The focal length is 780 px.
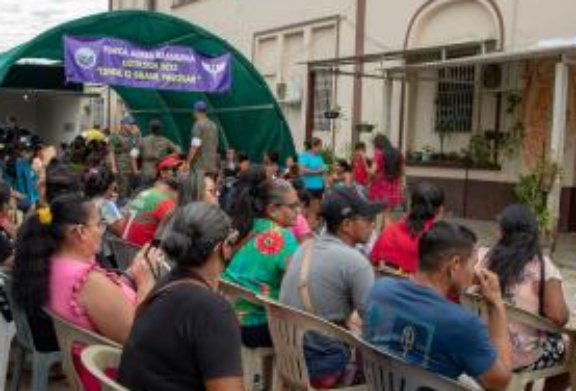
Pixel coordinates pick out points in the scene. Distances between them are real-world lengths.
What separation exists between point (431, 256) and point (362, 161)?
8.55 meters

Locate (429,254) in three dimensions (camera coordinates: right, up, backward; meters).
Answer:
(0.52, -0.22, -2.91)

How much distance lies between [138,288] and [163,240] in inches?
48.0

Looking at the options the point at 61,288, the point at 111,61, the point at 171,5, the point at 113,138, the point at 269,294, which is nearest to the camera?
the point at 61,288

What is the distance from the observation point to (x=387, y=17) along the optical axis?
47.6 ft

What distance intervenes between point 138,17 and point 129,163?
2.37m

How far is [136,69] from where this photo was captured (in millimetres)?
12318

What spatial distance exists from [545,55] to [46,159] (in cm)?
624

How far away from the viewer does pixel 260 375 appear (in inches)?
168

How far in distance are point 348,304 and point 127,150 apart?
10.4 metres

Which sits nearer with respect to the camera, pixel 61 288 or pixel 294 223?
pixel 61 288

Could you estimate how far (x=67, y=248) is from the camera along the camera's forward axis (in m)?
3.38

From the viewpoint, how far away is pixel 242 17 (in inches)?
742

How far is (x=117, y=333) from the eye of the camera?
3128 mm

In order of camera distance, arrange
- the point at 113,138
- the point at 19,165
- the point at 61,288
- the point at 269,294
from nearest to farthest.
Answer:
the point at 61,288 → the point at 269,294 → the point at 19,165 → the point at 113,138

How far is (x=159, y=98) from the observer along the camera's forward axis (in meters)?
16.8

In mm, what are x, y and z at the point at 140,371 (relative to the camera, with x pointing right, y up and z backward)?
(-457, -543, -2354)

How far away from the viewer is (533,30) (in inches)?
469

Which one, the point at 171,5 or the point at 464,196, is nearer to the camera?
the point at 464,196

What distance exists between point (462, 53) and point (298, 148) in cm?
474

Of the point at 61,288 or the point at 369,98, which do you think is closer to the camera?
the point at 61,288

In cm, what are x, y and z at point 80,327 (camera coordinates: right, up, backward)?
(-85, -54, -310)

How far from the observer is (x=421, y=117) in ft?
47.4
